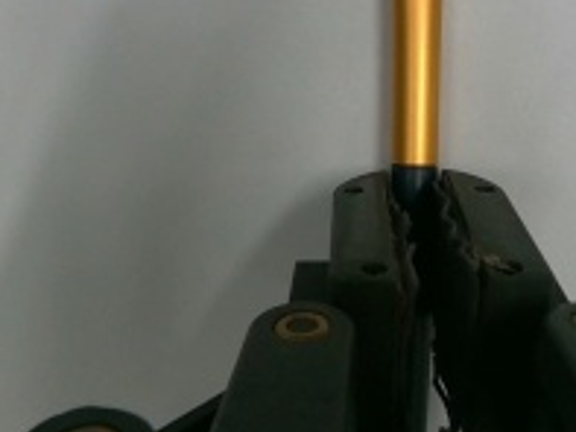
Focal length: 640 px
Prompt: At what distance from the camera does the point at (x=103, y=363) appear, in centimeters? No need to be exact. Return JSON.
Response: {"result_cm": 12}

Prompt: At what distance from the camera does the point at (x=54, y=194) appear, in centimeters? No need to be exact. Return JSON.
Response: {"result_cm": 11}

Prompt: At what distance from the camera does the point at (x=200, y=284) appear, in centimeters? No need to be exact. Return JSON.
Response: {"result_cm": 11}

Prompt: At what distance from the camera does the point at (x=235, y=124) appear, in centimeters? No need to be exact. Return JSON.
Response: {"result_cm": 11}

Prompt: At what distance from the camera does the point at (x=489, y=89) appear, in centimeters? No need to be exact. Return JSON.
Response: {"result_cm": 10}

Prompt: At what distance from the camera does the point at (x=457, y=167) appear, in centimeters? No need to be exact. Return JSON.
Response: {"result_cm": 10}

